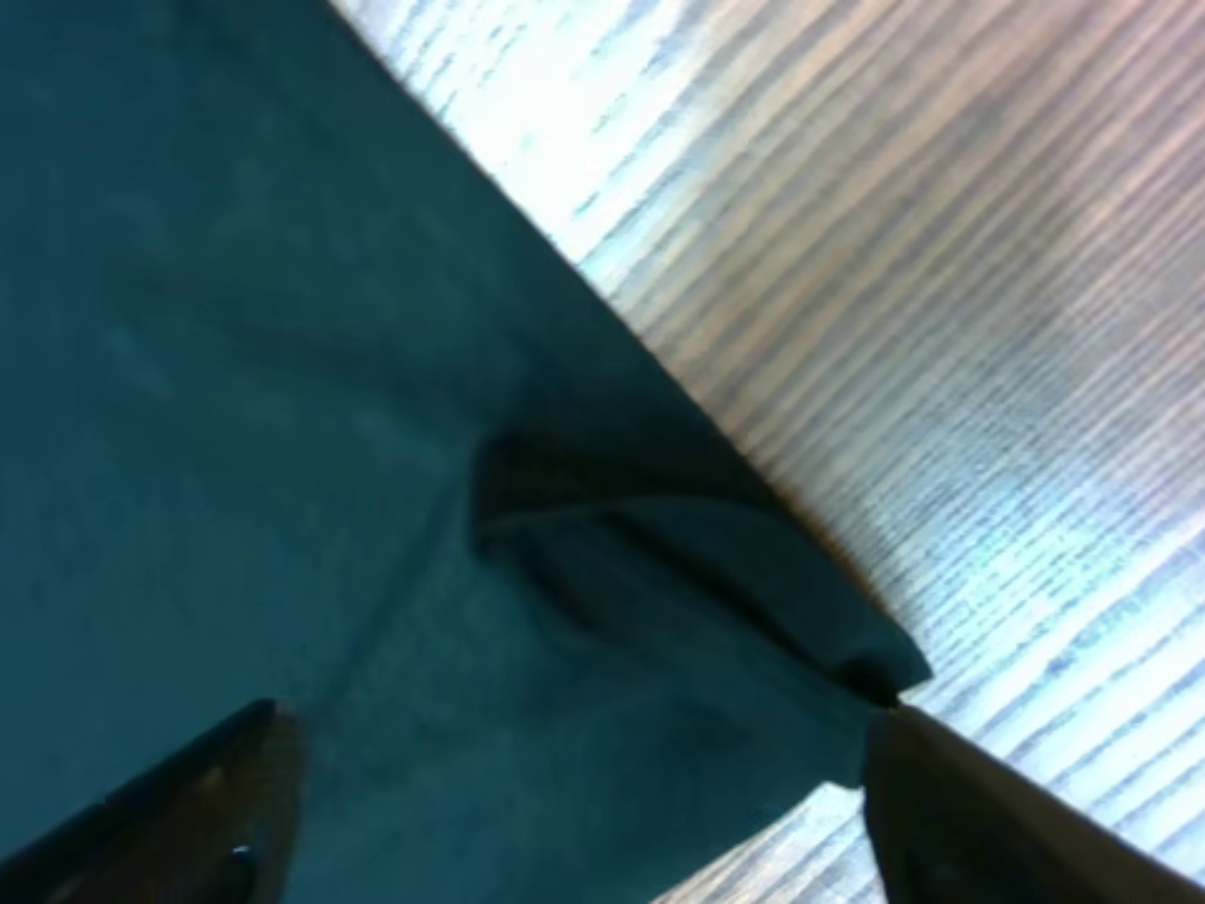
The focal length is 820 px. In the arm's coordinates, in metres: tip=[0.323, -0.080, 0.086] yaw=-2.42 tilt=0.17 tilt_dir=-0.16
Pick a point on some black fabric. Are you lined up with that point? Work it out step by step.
Black fabric: at (239, 438)
Going straight down, the gripper lands at: (628, 483)
Error right in the image ≈ -0.094 m
Error up in the image ≈ 0.005 m
Image right, in the arm's axes = (cos(yaw), sin(yaw)) = (cos(-2.42), sin(-2.42)) = (-0.751, -0.661)
Image up, in the arm's axes = (-sin(yaw), cos(yaw)) = (0.661, -0.751)
Move = error right × image right + error up × image up = -0.094 × (-0.751, -0.661) + 0.005 × (0.661, -0.751) = (0.074, 0.058) m
New position = tip + move = (0.323, -0.080) + (0.074, 0.058) = (0.397, -0.022) m
Distance to move = √(0.074² + 0.058²) = 0.094 m
Lined up (within 0.02 m)? 0.094 ≥ 0.02, so no
